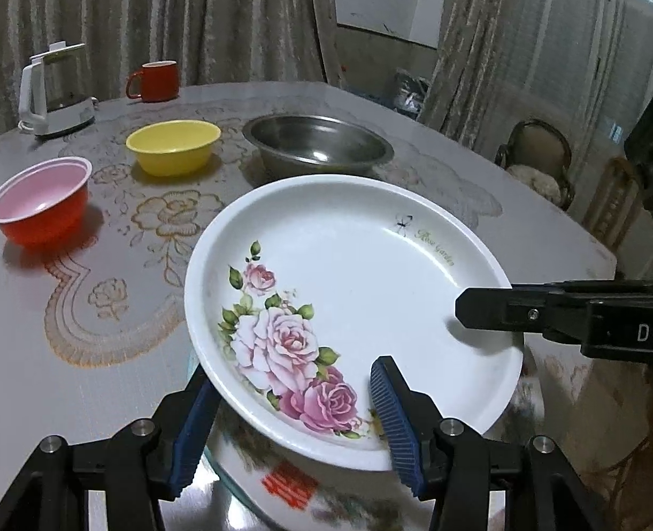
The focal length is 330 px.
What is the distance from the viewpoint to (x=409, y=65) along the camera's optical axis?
8.385 ft

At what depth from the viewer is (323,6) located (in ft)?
4.85

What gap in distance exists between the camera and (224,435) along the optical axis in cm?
11.8

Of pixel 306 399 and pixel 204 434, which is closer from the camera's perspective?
pixel 204 434

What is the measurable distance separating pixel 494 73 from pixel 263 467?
2.72 meters

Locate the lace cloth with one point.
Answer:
[171,222]

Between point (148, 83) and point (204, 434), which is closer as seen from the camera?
point (204, 434)

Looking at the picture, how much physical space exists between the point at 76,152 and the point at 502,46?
8.764ft

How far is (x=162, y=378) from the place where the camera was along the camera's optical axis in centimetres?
16.7

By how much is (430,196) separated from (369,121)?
32.3cm

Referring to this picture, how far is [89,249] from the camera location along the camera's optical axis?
0.757 ft

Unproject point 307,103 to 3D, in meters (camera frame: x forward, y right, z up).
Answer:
(0.684, -0.037, 0.370)

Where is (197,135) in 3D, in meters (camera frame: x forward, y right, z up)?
(0.383, -0.165, 0.172)

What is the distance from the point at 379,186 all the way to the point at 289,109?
0.53 meters

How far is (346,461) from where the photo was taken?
0.290ft

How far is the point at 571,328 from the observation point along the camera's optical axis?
0.311 feet

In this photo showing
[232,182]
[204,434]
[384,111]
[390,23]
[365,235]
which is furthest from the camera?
[390,23]

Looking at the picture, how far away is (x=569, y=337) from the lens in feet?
0.32
